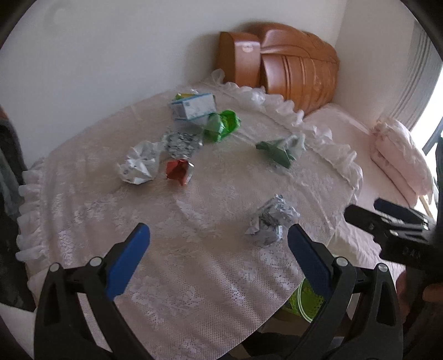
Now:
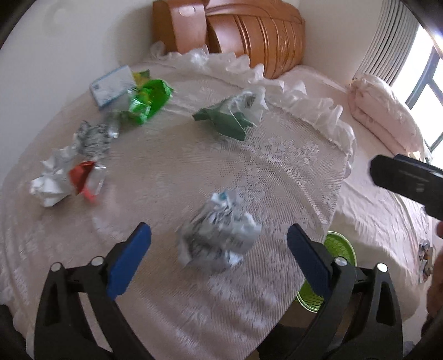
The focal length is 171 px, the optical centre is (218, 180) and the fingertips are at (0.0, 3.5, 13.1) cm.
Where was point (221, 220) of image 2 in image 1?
[280, 207]
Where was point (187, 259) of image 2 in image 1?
[256, 230]
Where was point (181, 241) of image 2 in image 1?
[256, 218]
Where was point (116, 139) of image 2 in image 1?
[199, 148]
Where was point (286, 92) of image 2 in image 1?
[318, 136]
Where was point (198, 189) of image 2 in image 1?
[256, 195]
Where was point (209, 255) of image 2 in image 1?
[268, 228]
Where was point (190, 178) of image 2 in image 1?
[252, 187]
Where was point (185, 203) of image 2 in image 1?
[247, 202]
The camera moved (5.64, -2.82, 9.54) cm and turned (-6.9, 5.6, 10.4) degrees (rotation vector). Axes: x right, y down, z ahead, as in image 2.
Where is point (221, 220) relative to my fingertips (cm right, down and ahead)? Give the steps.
In image 1: (280, 207)
Lens distortion: small
Corrected for the turn = (280, 207) rotated by (6.9, -5.6, -10.4) degrees = (263, 176)
Shift in y = 176 − 220 = -44 px
Pixels from centre = 176 − 180 = -4 px
Depth = (focal length × move down − pixels from centre × move ahead) / shift = (171 × (-2.82) − (-4) × 9.54) / (-44) = (-482.22 − (-38.16)) / (-44) = -444.06 / (-44) = 10.1 cm
Right of the camera = (x − centre x) × depth / focal length = (221 − 218) × 10.1 / 171 = 0.2 cm
Down from the camera = (y − centre y) × depth / focal length = (220 − 180) × 10.1 / 171 = 2.4 cm
Offset = (right, down, depth) − fingertips = (0.2, 2.4, 10.1) − (0.0, 3.5, 13.1) = (0.2, -1.1, -3.0) cm
Between the fingers? no
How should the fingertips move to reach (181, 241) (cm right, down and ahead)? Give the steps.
In image 1: (256, 218)
Lens distortion: small
Corrected for the turn = (256, 218) rotated by (6.9, -5.6, -10.4) degrees = (243, 191)
Shift in x = 243 − 181 = 62 px
Pixels from centre = 243 − 218 = 25 px
Depth = (focal length × move right − pixels from centre × move ahead) / shift = (171 × 5.64 − 25 × 9.54) / 62 = (964.44 − 238.5) / 62 = 725.94 / 62 = 11.7 cm
Right of the camera ≈ -2.7 cm
Down from the camera ≈ 4.5 cm
Offset = (right, down, depth) − fingertips = (-2.7, 4.5, 11.7) − (0.0, 3.5, 13.1) = (-2.7, 1.0, -1.4) cm
Between the fingers? maybe
